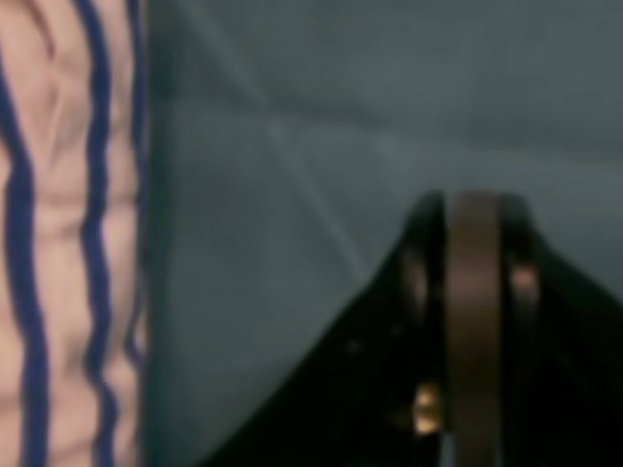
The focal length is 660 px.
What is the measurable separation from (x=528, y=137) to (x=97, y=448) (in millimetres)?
155

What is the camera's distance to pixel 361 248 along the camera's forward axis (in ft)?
0.648

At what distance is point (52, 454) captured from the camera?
0.688 ft

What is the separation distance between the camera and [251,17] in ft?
0.719

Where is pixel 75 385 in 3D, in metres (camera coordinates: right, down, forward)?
(-0.064, 0.044, 0.210)

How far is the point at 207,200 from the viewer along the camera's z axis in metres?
0.224

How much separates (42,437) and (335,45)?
140 mm

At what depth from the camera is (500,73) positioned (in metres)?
0.179

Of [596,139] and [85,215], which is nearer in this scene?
[596,139]

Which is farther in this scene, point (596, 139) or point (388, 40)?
point (388, 40)

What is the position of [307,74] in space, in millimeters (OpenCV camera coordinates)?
(1, -47, 209)

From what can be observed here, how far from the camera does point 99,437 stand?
0.214 meters

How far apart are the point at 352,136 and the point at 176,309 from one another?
8.1cm

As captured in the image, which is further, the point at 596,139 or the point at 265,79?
the point at 265,79

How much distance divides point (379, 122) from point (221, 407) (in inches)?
3.98

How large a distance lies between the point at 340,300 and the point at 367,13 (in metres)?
0.084

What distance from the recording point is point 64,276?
0.208 metres

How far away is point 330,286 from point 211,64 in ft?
0.263

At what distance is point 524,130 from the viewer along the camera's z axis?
0.175m

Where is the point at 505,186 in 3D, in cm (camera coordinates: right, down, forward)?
(5.3, -1.3, 17.7)

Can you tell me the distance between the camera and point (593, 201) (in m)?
0.165
